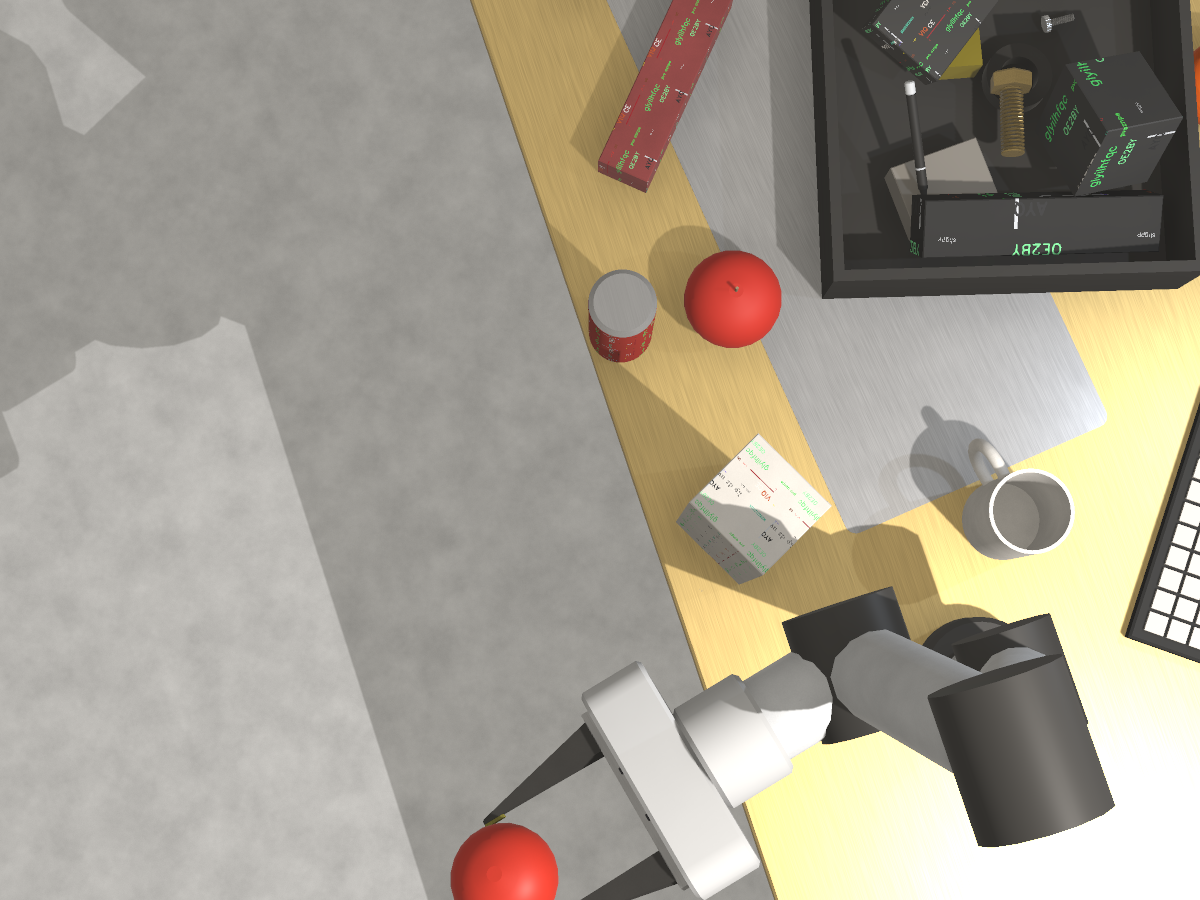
the bolt at pixel (1011, 107) z-depth	148 cm
the mug at pixel (1017, 508) depth estimate	149 cm
direct distance the bolt at pixel (1011, 107)–the box at pixel (1107, 123)	10 cm
the box at pixel (1107, 123) camera depth	140 cm
the spot at pixel (1055, 176) range from camera	152 cm
the spot at pixel (245, 807) depth (from camera)	236 cm
